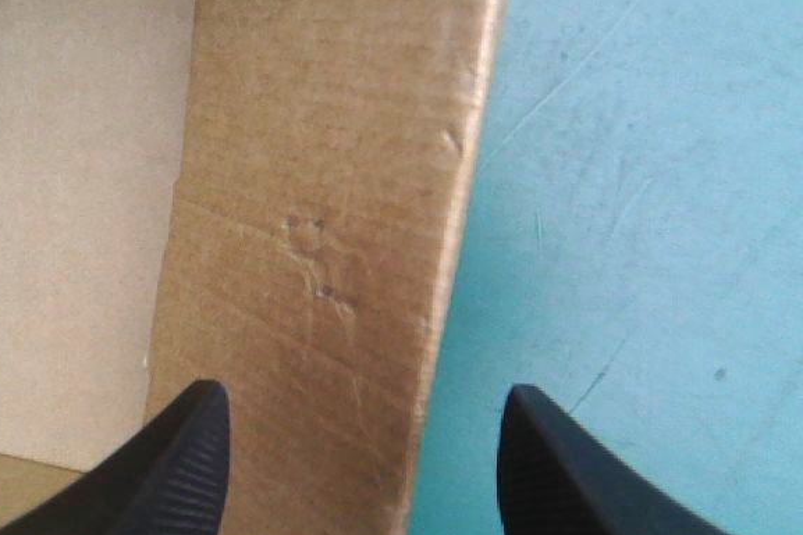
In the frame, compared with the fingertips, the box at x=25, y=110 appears higher.
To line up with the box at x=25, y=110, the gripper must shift left.
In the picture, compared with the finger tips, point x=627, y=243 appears higher.
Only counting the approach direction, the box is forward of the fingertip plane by 5 in.
